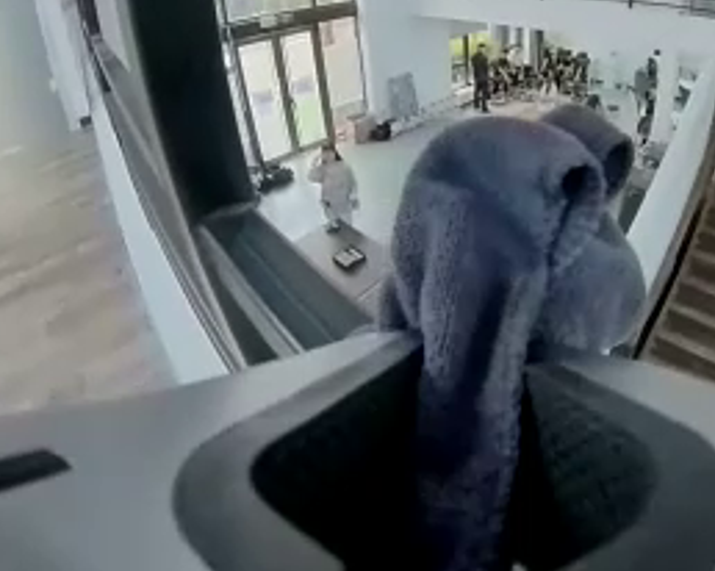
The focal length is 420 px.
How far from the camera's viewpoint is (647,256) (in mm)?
2311

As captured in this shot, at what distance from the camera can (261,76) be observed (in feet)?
22.466

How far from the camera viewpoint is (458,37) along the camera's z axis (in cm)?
836.1

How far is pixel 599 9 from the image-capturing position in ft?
14.529

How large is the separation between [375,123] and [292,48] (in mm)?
2235

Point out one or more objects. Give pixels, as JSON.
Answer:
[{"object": "cloth", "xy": [497, 253]}]

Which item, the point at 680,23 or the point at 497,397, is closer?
the point at 497,397

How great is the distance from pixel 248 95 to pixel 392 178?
295.8 cm

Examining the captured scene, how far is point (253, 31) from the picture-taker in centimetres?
631.6

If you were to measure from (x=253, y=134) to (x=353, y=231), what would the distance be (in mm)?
3710

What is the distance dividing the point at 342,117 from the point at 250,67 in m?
2.169

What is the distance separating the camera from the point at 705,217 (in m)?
3.151

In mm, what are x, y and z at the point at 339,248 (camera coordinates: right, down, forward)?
(-202, -402, 4729)

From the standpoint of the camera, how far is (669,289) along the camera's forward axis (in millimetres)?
3282

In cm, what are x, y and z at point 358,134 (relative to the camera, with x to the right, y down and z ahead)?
(-4.4, -292.3, 796.1)

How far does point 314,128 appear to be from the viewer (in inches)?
311.64
